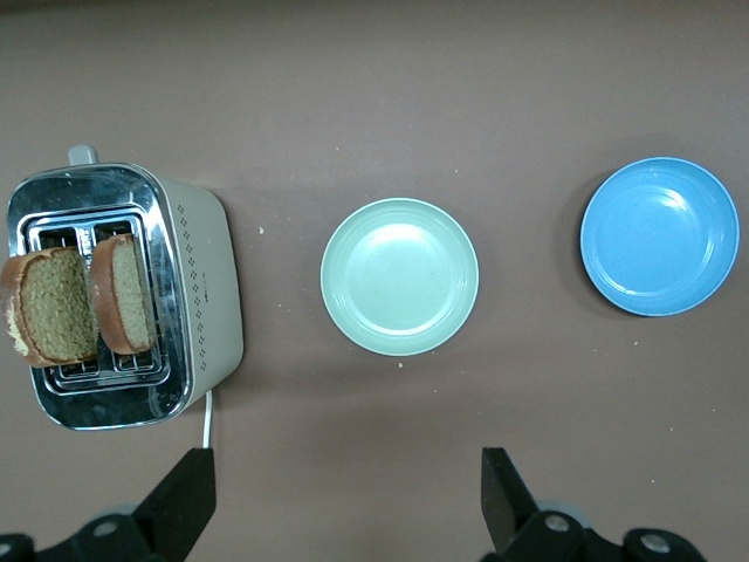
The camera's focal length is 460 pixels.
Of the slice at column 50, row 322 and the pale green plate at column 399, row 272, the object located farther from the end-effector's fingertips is the pale green plate.
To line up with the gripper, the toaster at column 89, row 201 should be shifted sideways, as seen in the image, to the right.
